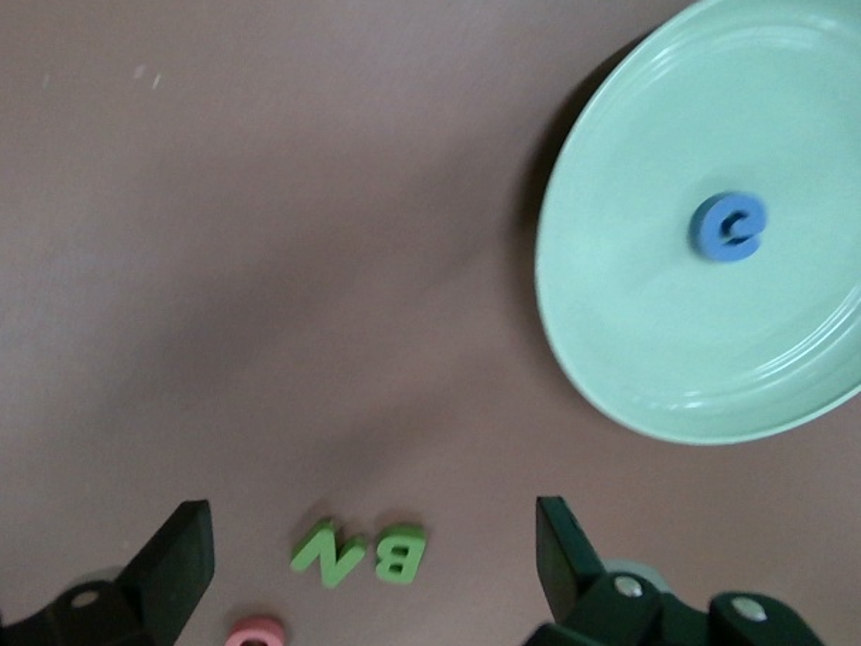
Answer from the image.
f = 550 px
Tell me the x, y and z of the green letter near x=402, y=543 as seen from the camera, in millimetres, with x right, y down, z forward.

(-4, 125, 290)

